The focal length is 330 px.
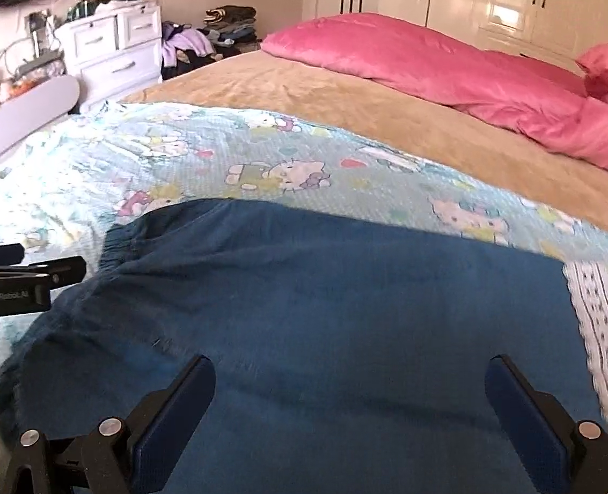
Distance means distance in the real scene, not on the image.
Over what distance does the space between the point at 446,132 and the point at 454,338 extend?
45.5 centimetres

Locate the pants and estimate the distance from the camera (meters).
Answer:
[326, 334], 0.213 meters

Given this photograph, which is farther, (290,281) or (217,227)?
(217,227)

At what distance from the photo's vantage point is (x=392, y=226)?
0.302 m

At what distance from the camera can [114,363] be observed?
191 millimetres

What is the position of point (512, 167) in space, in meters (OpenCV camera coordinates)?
(0.330, -0.135, 0.447)

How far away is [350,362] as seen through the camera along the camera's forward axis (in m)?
0.194

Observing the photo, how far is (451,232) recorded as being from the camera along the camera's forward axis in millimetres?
313

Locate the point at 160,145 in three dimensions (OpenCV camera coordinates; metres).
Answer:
(-0.237, -0.168, 0.490)

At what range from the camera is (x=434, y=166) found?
422 millimetres

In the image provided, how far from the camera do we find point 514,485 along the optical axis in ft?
0.396

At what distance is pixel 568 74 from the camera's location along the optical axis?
2.733ft

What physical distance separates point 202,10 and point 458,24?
1826mm

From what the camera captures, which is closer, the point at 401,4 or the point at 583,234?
the point at 583,234

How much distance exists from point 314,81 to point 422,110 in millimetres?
315

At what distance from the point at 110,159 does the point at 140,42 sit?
133.2 centimetres

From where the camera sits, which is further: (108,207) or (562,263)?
(108,207)

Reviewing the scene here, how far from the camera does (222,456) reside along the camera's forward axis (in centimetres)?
15.3
